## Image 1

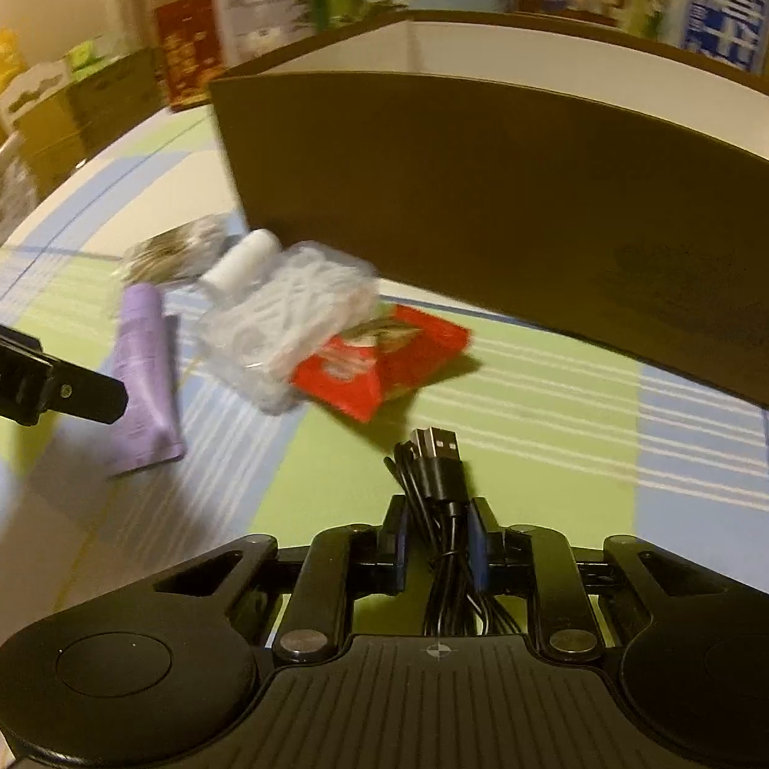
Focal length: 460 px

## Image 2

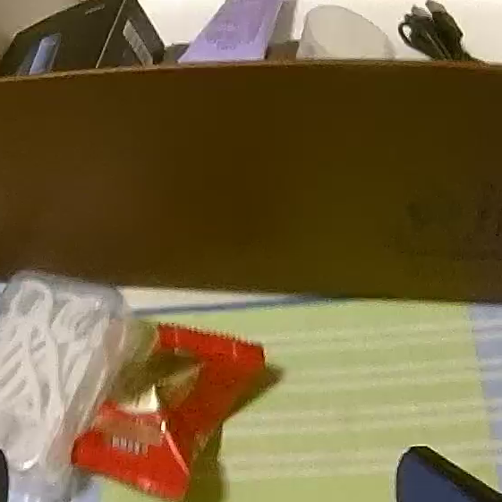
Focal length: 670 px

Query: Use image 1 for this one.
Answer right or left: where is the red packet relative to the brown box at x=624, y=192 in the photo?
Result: left
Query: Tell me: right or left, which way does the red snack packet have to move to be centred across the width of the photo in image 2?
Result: right
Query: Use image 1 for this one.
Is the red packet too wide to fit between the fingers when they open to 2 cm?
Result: Yes
